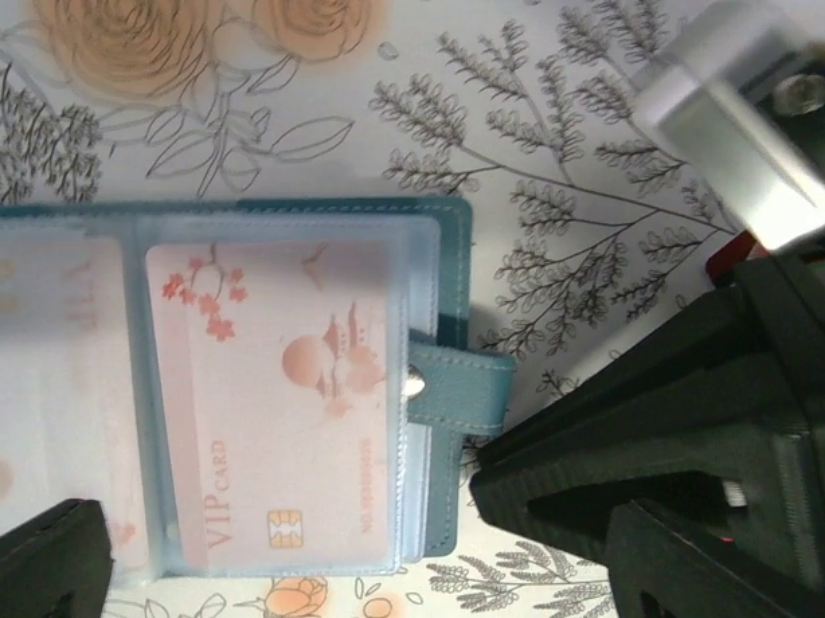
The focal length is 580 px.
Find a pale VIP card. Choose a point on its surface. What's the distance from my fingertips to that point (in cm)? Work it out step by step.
Where the fingertips would meet: pixel (361, 530), depth ≈ 9.5 cm
Pale VIP card: pixel (270, 309), depth ≈ 13.6 cm
Forward = object depth - fingertip depth = 13.6 - 9.5 = 4.1 cm
Right of the fingertips ≈ -2.0 cm
Down from the fingertips ≈ -3.7 cm
Straight-line distance = sqrt(forward^2 + right^2 + down^2) = sqrt(4.1^2 + (-2.0)^2 + (-3.7)^2) = 5.9 cm
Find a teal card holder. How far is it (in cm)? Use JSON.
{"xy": [456, 396], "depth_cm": 14.8}
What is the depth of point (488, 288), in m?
0.16
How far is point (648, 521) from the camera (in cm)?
8.6
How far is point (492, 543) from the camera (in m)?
0.18
